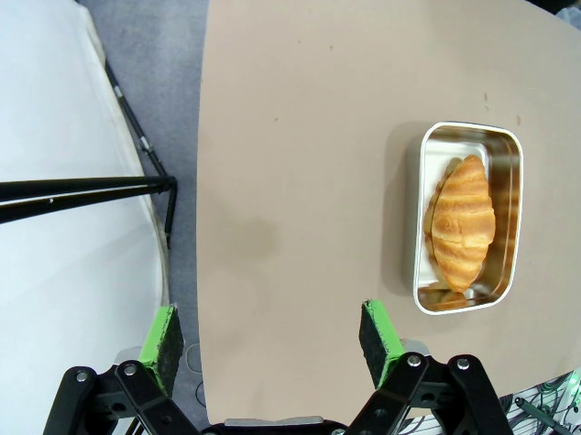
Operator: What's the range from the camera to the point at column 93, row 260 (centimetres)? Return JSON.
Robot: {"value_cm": 74.5}
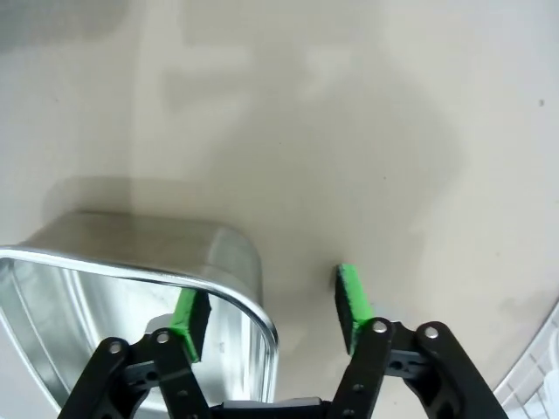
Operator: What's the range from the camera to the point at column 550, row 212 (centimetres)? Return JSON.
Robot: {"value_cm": 13.6}
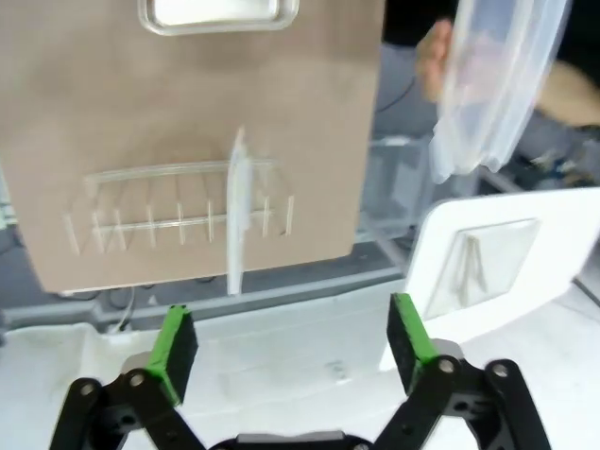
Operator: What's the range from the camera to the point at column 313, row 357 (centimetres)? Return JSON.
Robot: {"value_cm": 158.9}
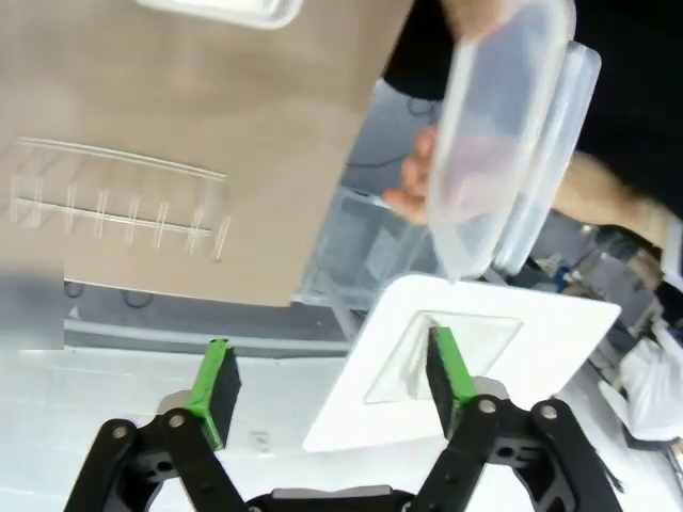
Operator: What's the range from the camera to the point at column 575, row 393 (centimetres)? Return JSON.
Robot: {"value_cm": 256.8}
